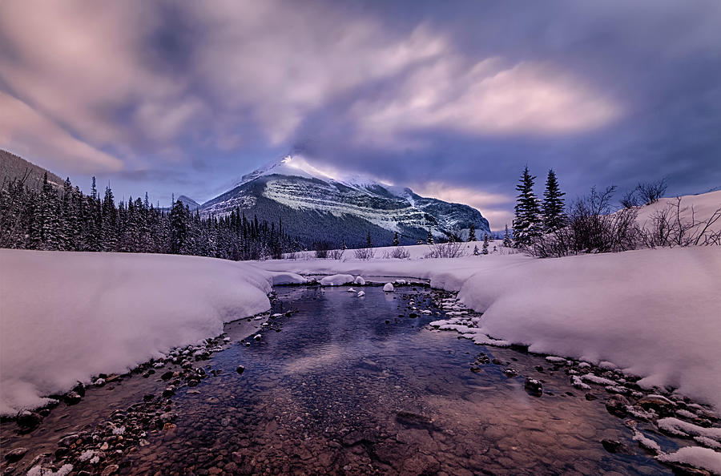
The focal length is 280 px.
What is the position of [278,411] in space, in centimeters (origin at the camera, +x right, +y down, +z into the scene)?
(-154, 326, 521)

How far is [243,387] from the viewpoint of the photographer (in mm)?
6207

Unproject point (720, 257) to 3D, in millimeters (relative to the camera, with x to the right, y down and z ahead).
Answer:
(7721, 421, 5949)

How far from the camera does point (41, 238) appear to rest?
128ft

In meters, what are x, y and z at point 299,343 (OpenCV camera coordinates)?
(-2.08, 3.58, 9.43)

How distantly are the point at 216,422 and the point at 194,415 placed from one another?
0.54m

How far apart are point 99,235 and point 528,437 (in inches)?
2712

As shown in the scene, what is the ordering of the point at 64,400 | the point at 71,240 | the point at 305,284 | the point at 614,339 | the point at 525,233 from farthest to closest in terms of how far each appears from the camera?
the point at 71,240, the point at 525,233, the point at 305,284, the point at 614,339, the point at 64,400

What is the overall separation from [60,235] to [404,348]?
5702cm

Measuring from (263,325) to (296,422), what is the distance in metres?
7.61

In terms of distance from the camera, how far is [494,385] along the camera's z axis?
6039mm

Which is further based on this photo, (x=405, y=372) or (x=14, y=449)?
(x=405, y=372)

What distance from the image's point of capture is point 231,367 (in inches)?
288

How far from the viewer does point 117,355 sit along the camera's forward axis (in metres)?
6.32

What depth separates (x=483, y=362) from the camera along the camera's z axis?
7359 mm

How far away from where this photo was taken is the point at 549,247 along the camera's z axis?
679 inches

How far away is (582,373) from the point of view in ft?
20.7

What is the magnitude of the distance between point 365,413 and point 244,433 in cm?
206

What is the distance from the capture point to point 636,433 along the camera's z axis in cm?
426

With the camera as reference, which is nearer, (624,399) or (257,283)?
(624,399)

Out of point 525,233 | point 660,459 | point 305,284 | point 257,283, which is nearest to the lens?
point 660,459

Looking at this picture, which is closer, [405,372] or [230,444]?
[230,444]

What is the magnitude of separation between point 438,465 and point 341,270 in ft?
110
